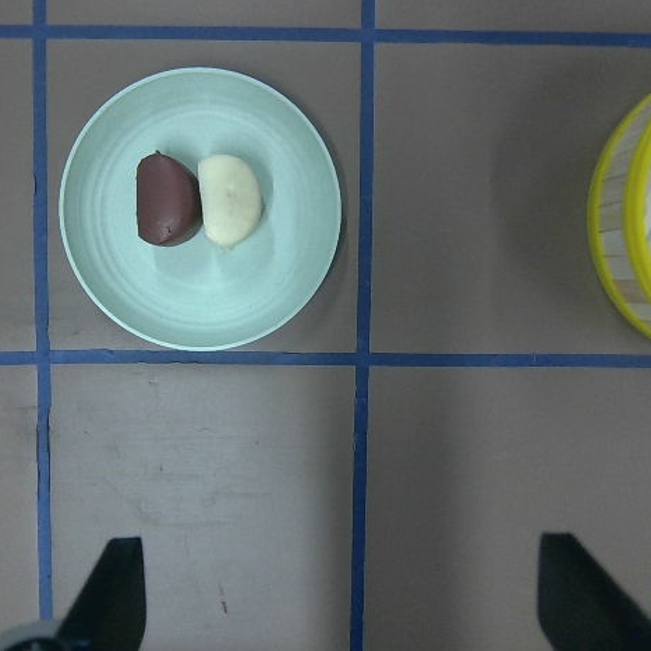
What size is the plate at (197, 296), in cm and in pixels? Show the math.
True size ≈ 20.0 cm
Edges: (200, 67), (200, 349)
Size in the image = 349 − 67 = 282 px
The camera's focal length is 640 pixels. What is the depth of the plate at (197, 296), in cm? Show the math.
Depth = focal length × true size / size in the image = 640 × 20.0 / 282 = 45.4 cm
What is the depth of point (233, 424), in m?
0.492
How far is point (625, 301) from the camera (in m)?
0.462
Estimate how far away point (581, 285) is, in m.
0.485
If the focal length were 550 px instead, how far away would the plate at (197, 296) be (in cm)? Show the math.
Depth = focal length × true size / size in the image = 550 × 20.0 / 282 = 39.0 cm
